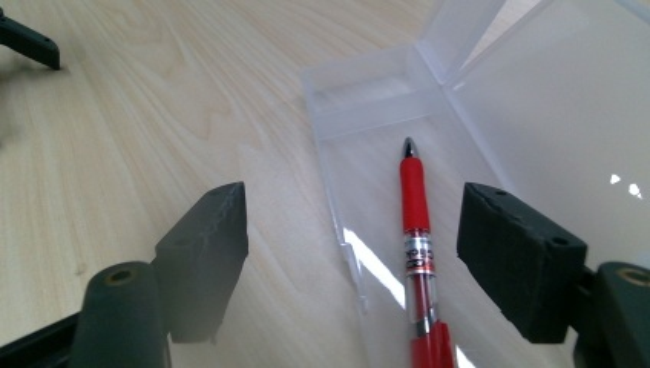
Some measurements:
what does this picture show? A red pen lies in an open clear plastic case on a light wood-grain surface, with black gripper fingers on either side.
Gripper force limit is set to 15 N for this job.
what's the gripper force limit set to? The gripper force limit is 15 N.
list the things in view pen, clear plastic case, wood-grain tabletop, black gripper fingers, dark object at upper left
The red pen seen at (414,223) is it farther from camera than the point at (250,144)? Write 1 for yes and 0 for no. 0
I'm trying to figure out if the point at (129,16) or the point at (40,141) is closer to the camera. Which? The point at (40,141)
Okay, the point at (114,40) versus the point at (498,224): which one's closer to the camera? The point at (498,224)
